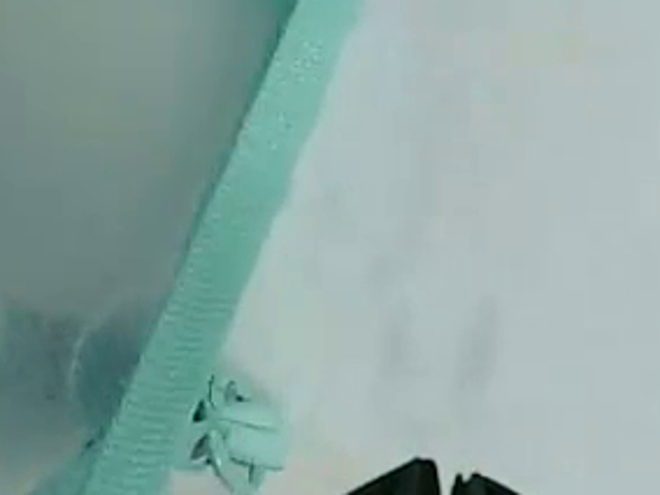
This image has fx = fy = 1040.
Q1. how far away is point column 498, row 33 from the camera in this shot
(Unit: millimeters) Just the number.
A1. 199

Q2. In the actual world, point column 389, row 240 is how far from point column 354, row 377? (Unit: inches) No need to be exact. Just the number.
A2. 1

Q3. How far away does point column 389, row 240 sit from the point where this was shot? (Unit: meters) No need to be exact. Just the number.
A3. 0.20

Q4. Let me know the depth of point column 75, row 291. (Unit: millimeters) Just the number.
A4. 193

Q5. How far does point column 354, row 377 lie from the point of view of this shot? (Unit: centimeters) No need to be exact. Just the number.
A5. 20

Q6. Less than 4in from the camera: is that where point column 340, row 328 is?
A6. no

